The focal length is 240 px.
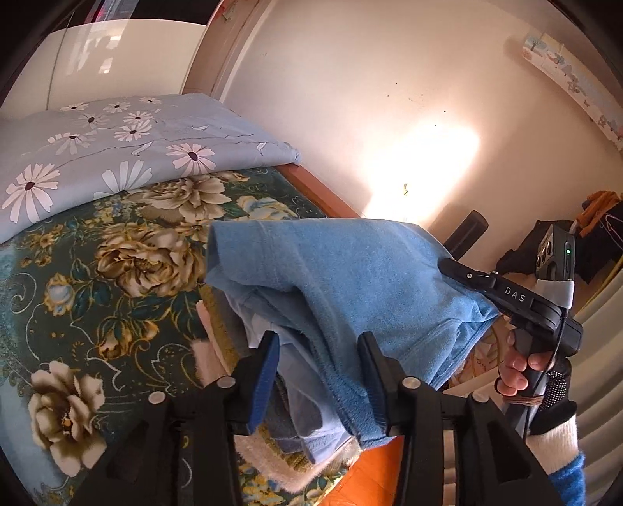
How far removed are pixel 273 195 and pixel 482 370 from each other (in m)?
1.450

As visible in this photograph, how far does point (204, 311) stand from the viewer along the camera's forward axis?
0.294 metres

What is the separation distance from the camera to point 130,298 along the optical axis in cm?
28.6

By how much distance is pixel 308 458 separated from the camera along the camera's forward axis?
11.4 centimetres

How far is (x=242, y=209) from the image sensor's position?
21.44 inches

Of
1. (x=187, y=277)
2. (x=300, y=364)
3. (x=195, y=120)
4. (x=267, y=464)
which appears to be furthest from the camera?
(x=195, y=120)

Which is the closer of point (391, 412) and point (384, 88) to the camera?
point (391, 412)

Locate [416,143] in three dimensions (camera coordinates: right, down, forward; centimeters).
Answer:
(71.8, -92.4, 141.2)

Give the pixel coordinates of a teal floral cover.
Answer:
(97, 280)

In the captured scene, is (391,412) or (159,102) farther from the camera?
(159,102)

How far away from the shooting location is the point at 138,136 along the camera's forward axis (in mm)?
462

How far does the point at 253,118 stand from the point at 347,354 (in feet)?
9.608

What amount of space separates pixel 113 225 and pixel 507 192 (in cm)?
187.2

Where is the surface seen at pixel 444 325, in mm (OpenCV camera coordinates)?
(91, 37, 148)

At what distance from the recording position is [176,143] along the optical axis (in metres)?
0.502

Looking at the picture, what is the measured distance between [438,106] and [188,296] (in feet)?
5.952

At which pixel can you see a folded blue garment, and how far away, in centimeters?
(351, 280), 14.8 centimeters

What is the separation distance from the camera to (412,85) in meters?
1.242

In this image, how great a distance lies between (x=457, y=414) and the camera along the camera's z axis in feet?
0.203
